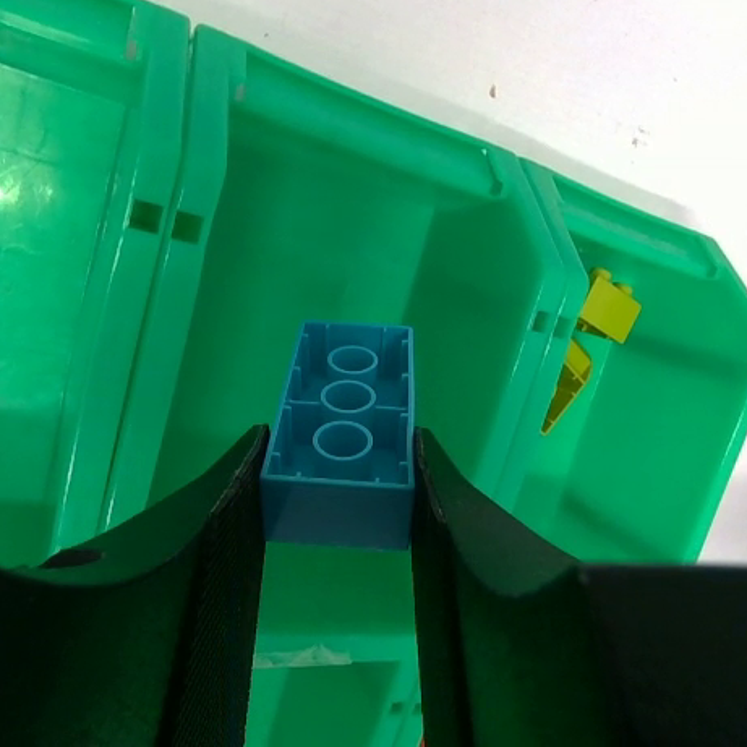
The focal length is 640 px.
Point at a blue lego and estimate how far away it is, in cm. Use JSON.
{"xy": [339, 464], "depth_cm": 12.9}
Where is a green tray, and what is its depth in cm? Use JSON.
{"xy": [18, 94], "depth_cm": 19.4}
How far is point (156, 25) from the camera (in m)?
0.169
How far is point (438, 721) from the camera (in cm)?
8.7
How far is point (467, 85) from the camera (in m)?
0.251
